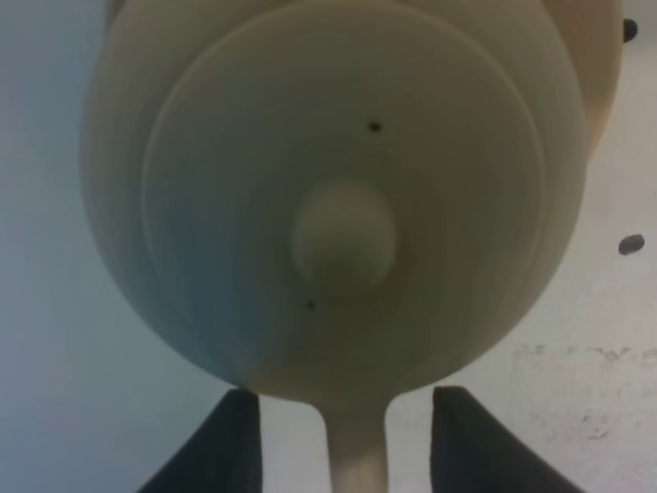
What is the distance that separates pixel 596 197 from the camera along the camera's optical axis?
6.38 inches

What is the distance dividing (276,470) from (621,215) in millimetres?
135

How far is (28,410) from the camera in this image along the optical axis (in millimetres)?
206

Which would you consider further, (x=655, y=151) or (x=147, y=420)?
(x=147, y=420)

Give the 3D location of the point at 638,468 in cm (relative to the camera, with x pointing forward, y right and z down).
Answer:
(20.4, 10.1, 7.3)

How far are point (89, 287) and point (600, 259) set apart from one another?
143mm

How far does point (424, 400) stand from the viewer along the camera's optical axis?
191mm

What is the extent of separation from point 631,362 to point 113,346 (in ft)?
0.507

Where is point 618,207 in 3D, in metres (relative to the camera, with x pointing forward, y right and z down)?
(0.163, 0.075, -0.009)

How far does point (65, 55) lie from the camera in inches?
6.05

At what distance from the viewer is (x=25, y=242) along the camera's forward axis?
178 mm

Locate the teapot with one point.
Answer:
(344,154)

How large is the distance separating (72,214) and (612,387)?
16.4 cm

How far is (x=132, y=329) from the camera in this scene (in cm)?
18.9

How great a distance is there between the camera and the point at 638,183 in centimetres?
16.0

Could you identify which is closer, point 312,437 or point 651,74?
point 651,74

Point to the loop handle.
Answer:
[356,458]

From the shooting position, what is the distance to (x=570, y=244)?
16.7cm
